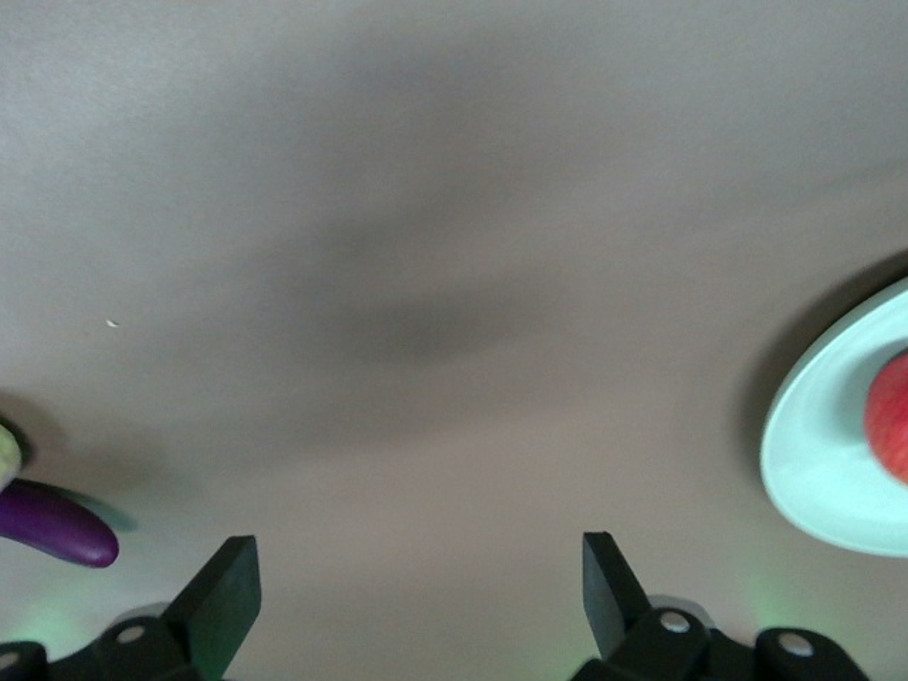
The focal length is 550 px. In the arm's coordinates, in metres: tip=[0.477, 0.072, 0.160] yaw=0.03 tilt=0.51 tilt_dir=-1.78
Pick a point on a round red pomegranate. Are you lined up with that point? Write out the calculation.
Round red pomegranate: at (887, 396)
Where the gripper would land: (471, 280)
Gap right in the image ≈ 0.211 m
Gap up in the image ≈ -0.035 m
Image right, in the arm's axes = (cos(yaw), sin(yaw)) = (cos(0.03), sin(0.03)) = (1.000, 0.030)
Image up, in the arm's axes = (-sin(yaw), cos(yaw)) = (-0.030, 1.000)
Move = gap right × image right + gap up × image up = 0.211 × (1.000, 0.030) + (-0.035) × (-0.030, 1.000) = (0.212, -0.029) m
New position = tip + move = (0.477, 0.072) + (0.212, -0.029) = (0.689, 0.043) m
Distance to move = √(0.212² + (-0.029)²) = 0.214 m
Lined up (within 0.02 m)? 0.214 ≥ 0.02, so no
